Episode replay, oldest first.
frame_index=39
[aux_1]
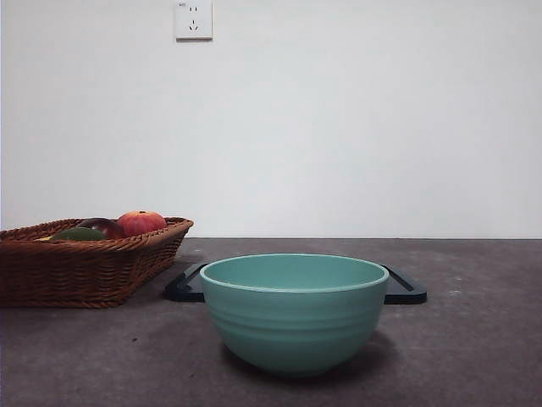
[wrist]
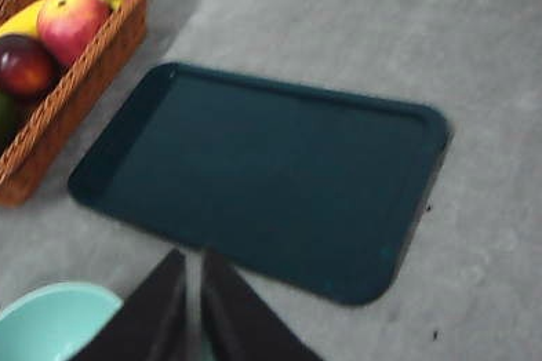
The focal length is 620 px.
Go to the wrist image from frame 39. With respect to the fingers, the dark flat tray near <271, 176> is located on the right.
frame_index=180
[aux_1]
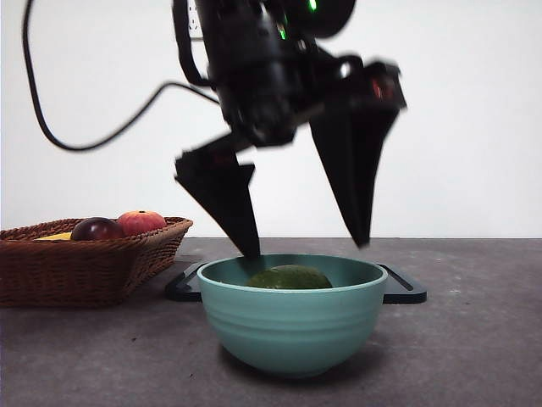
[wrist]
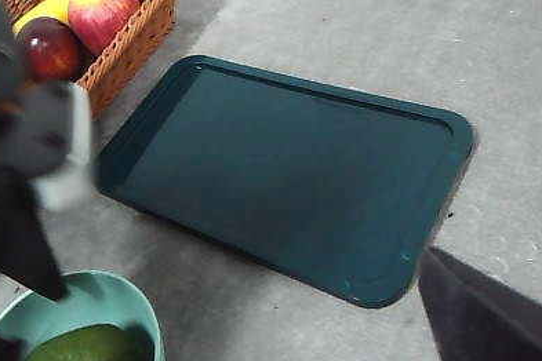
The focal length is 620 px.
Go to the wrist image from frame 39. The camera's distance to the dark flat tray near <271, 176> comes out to 18 inches.
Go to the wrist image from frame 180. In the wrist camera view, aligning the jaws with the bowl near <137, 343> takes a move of 1 inch left and 8 inches down.
